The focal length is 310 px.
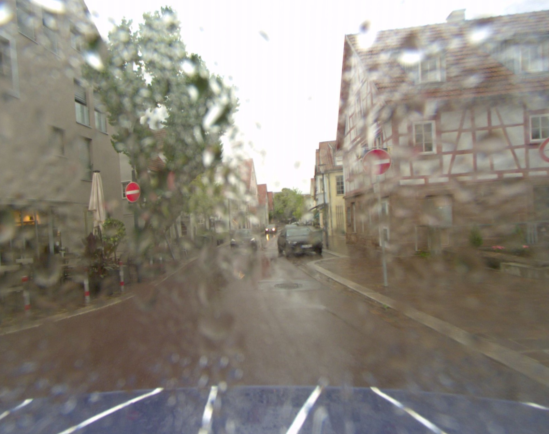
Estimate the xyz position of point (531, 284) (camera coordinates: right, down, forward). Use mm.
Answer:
(5266, 1469, 7716)

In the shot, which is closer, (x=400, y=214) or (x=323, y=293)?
(x=323, y=293)

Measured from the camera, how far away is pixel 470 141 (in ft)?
42.9

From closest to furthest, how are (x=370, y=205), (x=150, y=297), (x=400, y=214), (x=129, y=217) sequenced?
(x=150, y=297), (x=400, y=214), (x=370, y=205), (x=129, y=217)

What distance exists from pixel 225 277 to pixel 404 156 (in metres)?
8.07

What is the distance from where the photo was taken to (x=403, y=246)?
41.9ft

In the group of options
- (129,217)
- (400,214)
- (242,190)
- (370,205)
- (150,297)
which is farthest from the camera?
(242,190)

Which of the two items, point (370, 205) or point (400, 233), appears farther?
point (370, 205)

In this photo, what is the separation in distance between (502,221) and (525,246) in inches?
103

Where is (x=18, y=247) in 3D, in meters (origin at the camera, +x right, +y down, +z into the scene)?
(-12.43, 1.45, 12.91)

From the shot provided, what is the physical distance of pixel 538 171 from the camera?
13265mm

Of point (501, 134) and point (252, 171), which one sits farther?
point (252, 171)

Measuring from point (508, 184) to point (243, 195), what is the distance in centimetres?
4267

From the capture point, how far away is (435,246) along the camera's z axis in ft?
42.8

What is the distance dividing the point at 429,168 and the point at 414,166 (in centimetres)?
51

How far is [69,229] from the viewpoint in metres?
13.3

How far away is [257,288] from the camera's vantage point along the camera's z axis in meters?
8.25

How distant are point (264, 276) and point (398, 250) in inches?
219

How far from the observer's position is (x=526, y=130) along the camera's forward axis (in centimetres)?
1321

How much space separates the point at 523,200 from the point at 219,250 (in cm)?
1606

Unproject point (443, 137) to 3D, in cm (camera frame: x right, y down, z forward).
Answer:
(595, -286, 1301)

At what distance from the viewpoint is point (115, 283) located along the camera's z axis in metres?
7.92

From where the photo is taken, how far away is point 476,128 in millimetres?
13100
